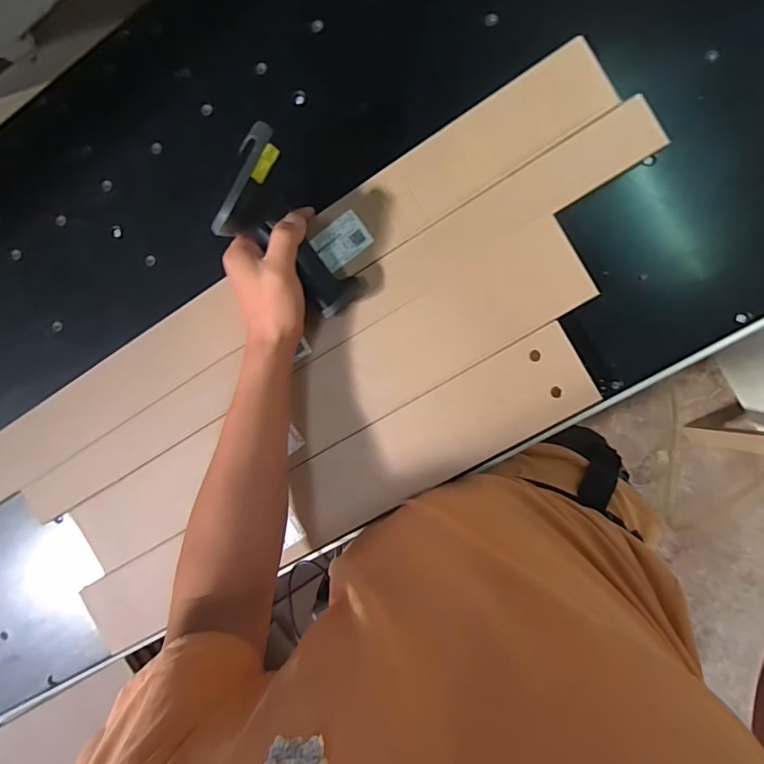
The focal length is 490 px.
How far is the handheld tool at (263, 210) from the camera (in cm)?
43.5
